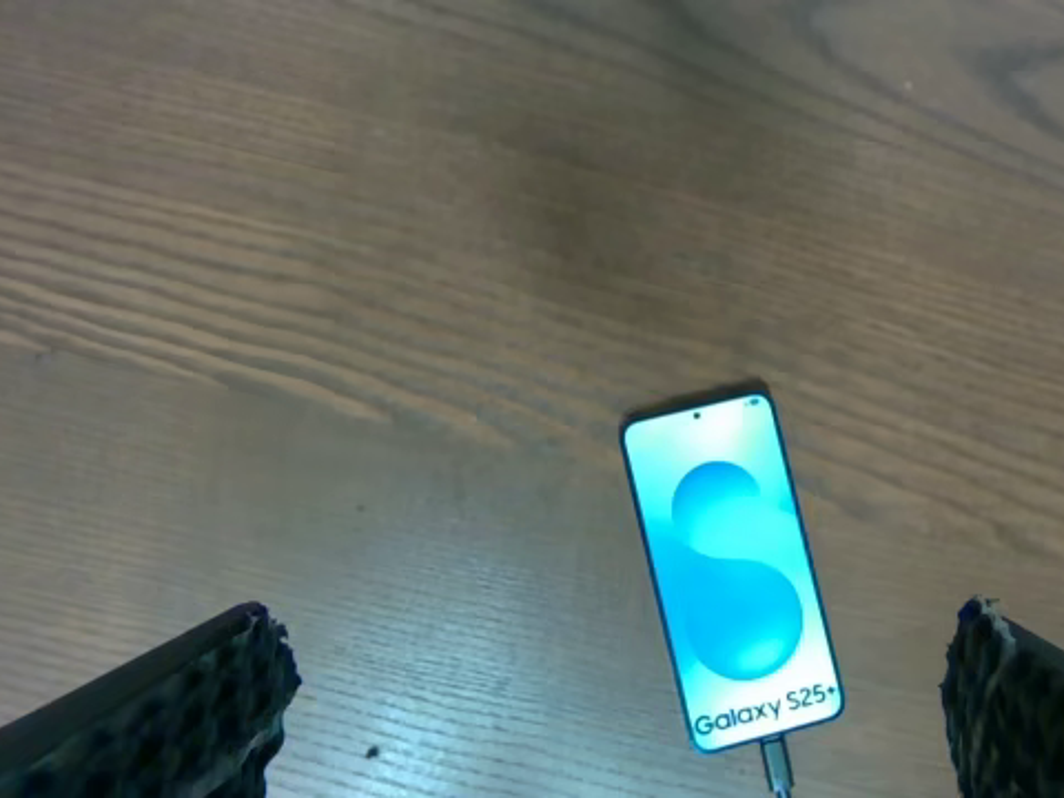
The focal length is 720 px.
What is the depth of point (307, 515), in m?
0.324
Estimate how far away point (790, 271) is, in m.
0.356
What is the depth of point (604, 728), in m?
0.330
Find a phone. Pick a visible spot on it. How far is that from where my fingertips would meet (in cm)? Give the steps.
Where the fingertips would meet: at (617, 655), depth ≈ 9.5 cm
Phone: at (703, 453), depth ≈ 33.6 cm
Ahead = object depth - fingertip depth = 33.6 - 9.5 = 24.1 cm
Right of the fingertips ≈ 3.8 cm
Down from the fingertips ≈ -0.9 cm
Straight-line distance = sqrt(ahead^2 + right^2 + down^2) = sqrt(24.1^2 + 3.8^2 + (-0.9)^2) = 24.4 cm
